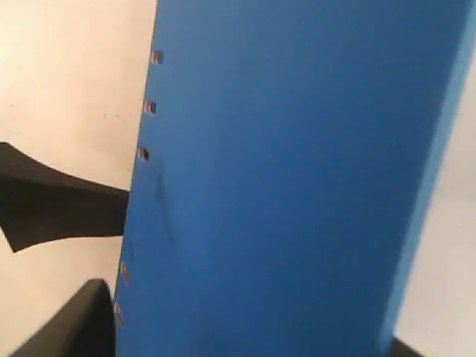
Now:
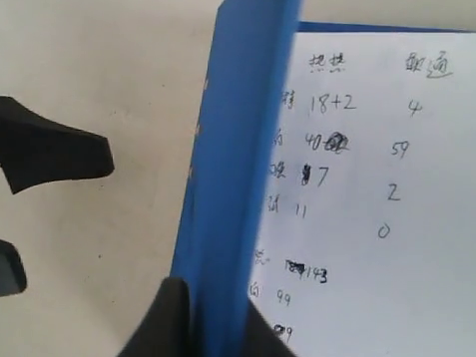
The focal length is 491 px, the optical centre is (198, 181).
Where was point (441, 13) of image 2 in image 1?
out of view
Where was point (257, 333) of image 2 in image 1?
on the gripper
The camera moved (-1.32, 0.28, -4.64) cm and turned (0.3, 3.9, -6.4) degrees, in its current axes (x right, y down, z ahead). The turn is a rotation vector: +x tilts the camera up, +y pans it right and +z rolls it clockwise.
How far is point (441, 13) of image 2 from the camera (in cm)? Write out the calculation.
In image 1: out of view, so can't triangulate
Depth: about 17.6 cm
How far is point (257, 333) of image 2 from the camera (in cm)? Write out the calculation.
In image 1: it moves with the camera, so can't triangulate
Depth: about 8.5 cm
